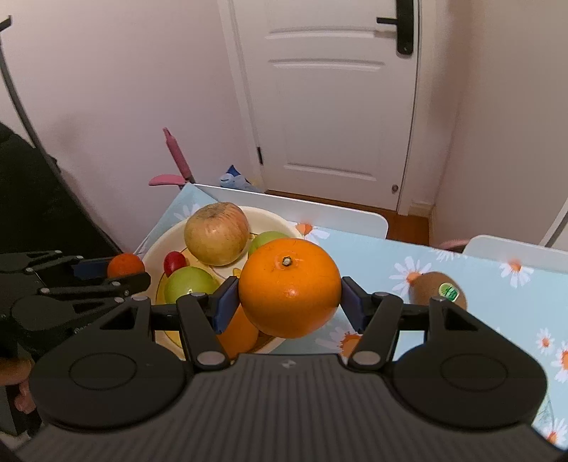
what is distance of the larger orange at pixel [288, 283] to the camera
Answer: 4.6 in
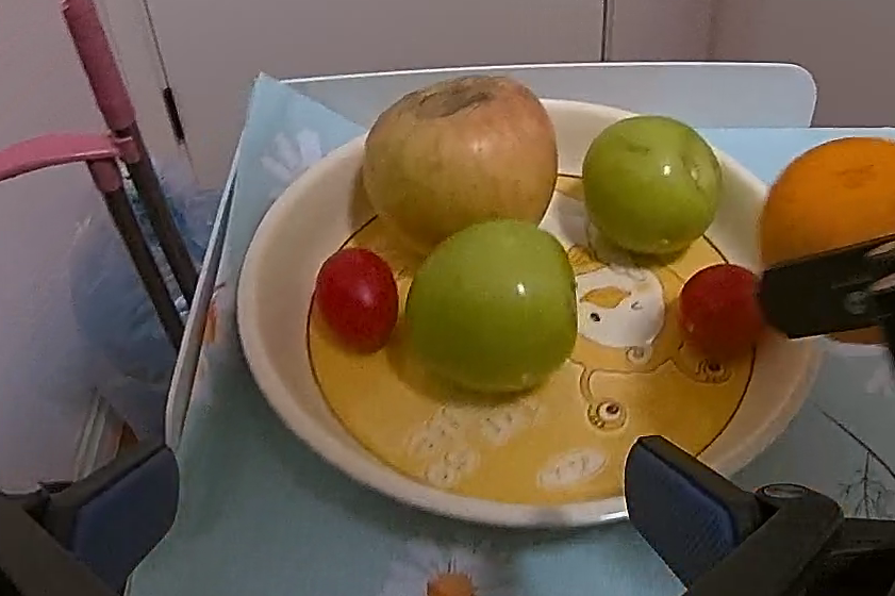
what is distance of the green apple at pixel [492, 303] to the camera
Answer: 9.0 in
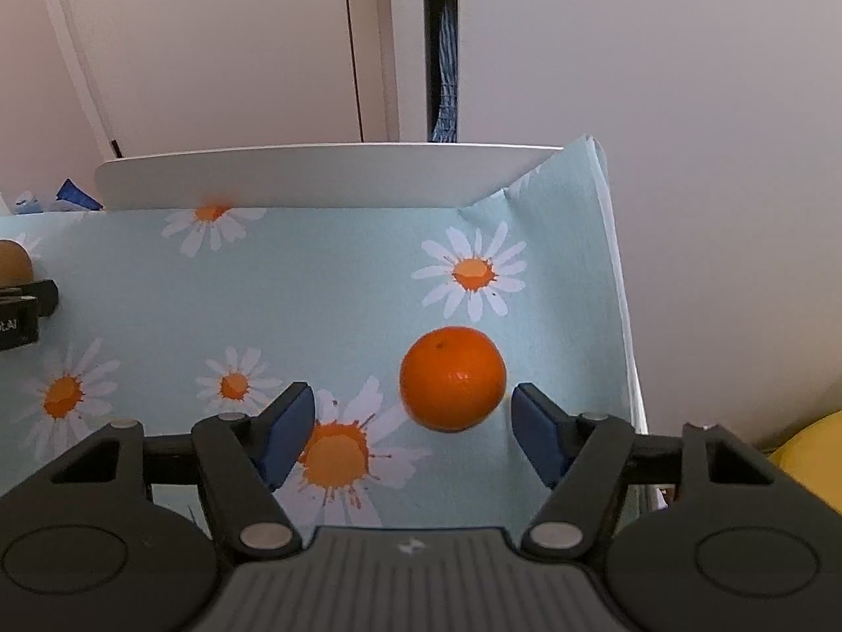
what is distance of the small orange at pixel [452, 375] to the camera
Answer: 6.1 in
